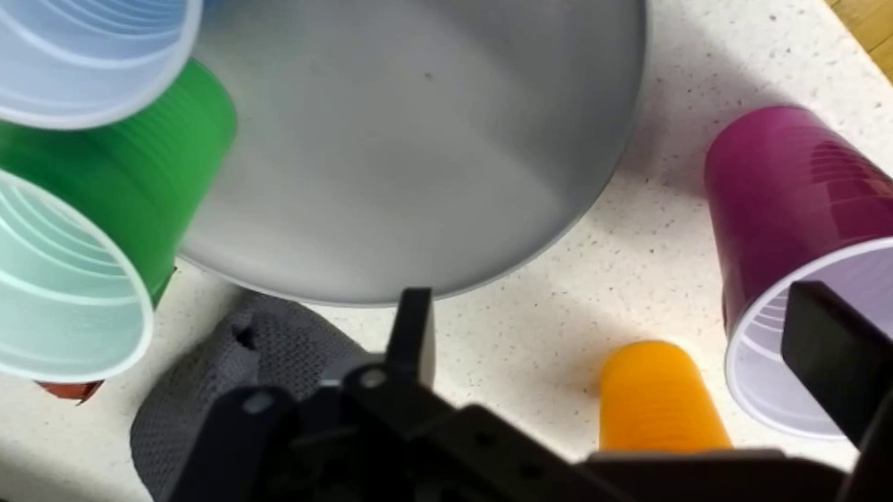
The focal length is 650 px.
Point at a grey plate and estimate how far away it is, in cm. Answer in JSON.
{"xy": [423, 49], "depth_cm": 27.1}
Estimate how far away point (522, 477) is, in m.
0.084
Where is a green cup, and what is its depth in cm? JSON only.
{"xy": [73, 183], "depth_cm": 18.6}
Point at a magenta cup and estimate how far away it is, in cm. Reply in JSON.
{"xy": [816, 221], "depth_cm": 20.1}
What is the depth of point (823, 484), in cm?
8.7
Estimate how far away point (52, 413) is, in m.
0.439
